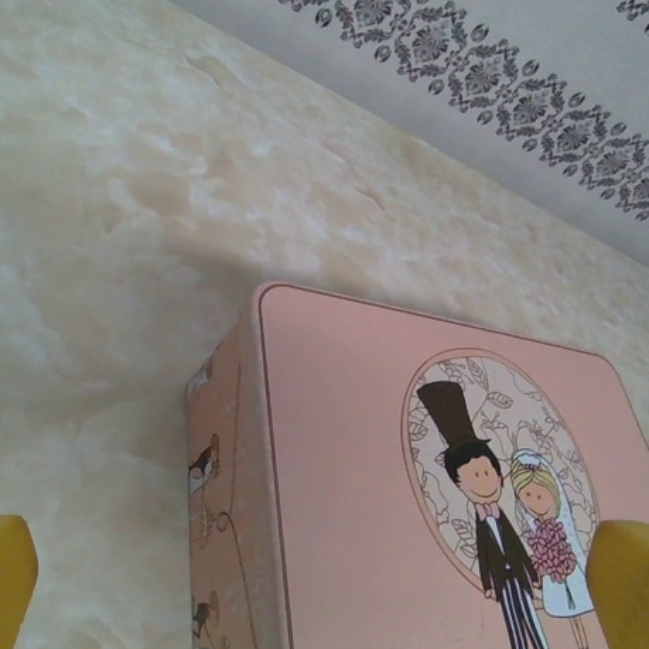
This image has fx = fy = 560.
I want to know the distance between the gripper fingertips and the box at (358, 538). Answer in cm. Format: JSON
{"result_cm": 10}

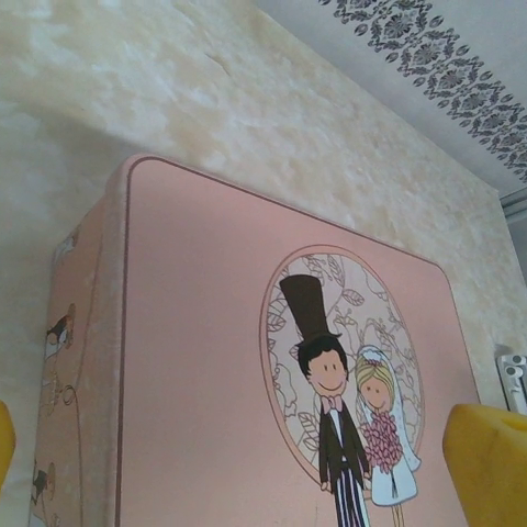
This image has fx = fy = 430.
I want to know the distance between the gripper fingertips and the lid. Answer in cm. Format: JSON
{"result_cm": 6}

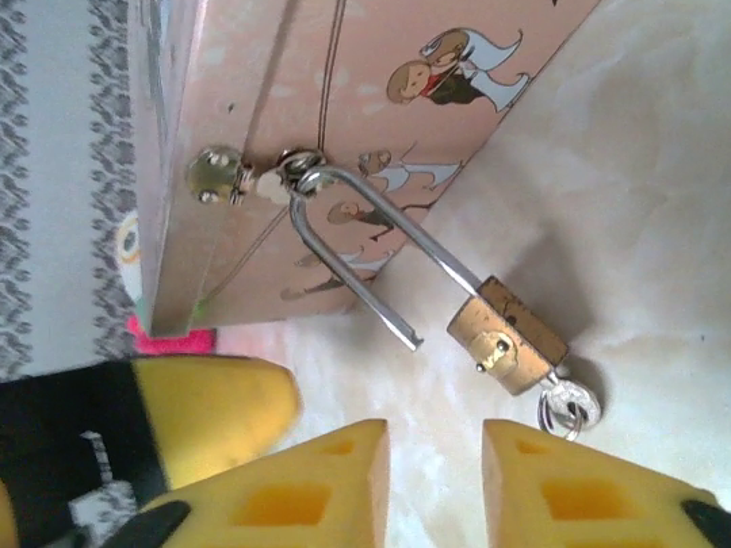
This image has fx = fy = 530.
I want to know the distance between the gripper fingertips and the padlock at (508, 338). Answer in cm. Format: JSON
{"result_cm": 4}

